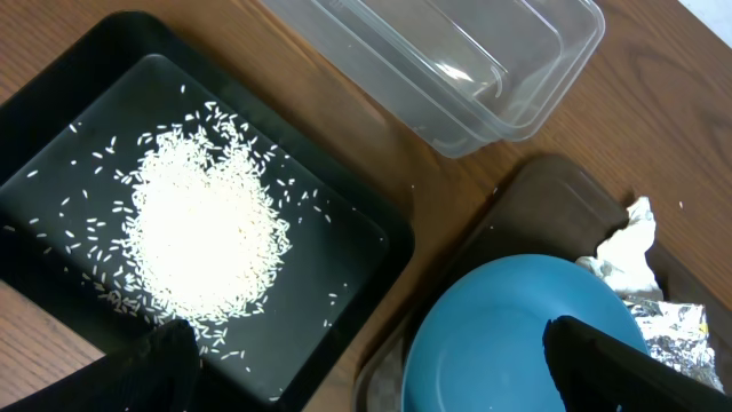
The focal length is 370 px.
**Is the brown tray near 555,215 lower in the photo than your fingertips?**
No.

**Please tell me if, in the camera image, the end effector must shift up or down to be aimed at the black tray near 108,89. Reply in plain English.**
Up, in its own frame.

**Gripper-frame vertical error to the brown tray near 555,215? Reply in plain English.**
You'd move 3.4 in down.

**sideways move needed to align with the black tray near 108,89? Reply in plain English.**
It's 7.8 in left.

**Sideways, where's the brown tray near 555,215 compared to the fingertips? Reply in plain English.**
Roughly 6.8 in right.

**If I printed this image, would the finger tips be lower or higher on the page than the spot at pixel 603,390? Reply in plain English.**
The finger tips are higher in the image.

